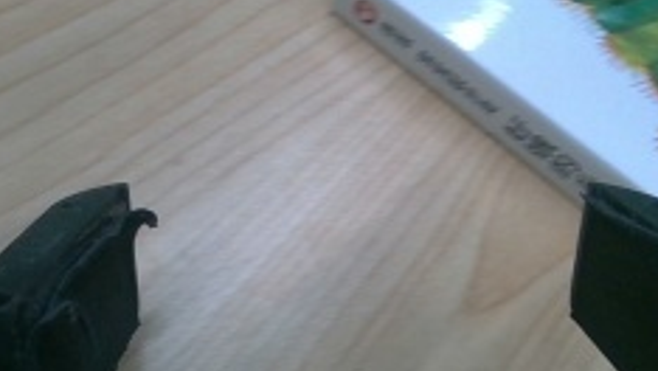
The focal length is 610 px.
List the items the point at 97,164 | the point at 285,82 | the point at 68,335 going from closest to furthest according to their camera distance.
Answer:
the point at 68,335 < the point at 97,164 < the point at 285,82

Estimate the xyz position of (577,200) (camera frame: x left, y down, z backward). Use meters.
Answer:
(-0.060, 0.004, -0.151)

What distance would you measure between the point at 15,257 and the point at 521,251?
4.31 inches

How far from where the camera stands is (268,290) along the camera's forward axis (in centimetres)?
12.3

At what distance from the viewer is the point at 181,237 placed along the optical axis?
0.405ft

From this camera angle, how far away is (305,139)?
0.14m

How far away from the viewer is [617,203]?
0.09m

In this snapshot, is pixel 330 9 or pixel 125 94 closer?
pixel 125 94

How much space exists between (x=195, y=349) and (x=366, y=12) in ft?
0.30

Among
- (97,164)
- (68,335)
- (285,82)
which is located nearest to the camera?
(68,335)

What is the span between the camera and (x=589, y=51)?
154 mm

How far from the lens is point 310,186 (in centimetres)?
13.6

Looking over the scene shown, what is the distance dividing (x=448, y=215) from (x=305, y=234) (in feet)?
0.11

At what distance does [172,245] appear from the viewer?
0.12m

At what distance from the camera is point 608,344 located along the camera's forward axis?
0.09 m

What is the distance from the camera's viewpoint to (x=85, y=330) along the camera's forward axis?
0.07 m

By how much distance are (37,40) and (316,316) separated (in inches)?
3.51

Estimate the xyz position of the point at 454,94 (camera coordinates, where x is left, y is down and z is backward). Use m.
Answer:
(-0.031, -0.023, -0.155)

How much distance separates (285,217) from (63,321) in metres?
0.07

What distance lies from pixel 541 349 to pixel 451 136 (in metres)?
0.05

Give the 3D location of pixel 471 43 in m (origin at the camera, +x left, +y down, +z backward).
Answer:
(-0.034, -0.034, -0.147)

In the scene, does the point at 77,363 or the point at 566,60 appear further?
the point at 566,60

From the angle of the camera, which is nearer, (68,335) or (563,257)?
(68,335)
